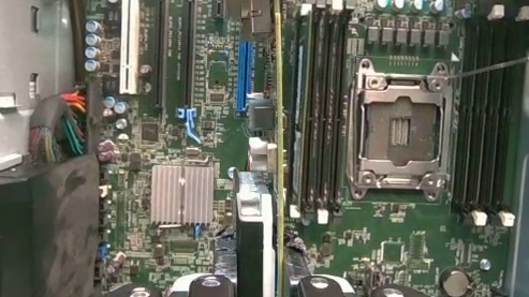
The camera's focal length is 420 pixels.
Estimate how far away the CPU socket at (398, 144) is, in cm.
30.9
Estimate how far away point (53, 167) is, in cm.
21.9
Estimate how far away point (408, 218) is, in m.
0.315
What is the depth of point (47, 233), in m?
0.210
